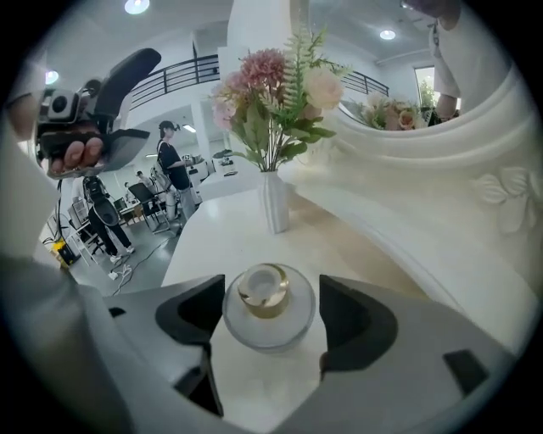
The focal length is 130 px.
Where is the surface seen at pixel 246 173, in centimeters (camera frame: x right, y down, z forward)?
(-21.0, -35.2, 101.6)

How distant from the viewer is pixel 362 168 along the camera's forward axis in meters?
0.18

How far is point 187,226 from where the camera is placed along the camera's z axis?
13.72 inches

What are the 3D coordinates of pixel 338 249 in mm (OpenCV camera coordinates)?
(112, 56, 196)

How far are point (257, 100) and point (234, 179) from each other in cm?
95.3

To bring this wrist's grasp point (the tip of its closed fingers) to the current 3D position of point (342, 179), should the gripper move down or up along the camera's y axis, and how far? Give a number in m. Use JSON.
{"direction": "up", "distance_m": 0.123}

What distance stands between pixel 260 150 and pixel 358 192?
17.0cm

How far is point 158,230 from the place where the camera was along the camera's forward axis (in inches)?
77.18

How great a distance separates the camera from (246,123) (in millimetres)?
167

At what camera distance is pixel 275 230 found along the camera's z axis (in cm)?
25.8

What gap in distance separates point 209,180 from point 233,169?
439 mm

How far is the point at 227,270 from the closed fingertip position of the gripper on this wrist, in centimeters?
11.4

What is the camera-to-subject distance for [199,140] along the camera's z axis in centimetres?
239.2

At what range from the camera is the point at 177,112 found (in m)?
2.16

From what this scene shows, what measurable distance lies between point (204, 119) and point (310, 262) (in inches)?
138.07

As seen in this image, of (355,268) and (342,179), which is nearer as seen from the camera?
(355,268)

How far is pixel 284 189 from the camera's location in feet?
0.76

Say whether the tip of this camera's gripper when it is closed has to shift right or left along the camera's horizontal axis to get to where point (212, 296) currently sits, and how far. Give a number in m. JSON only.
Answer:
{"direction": "left", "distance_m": 0.030}

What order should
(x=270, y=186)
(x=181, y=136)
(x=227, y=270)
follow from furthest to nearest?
1. (x=181, y=136)
2. (x=270, y=186)
3. (x=227, y=270)

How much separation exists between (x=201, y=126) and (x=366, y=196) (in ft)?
10.94

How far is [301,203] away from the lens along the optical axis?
1.147 ft

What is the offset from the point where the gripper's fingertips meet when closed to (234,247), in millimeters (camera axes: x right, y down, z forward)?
(-66, 10, 136)

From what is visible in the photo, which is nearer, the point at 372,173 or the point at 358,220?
the point at 358,220

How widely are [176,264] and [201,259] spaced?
5.5 centimetres

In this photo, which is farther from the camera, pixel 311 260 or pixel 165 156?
pixel 165 156

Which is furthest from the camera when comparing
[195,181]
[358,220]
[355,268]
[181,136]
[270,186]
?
[181,136]

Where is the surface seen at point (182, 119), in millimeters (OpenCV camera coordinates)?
(-2540, -2744, 2701)
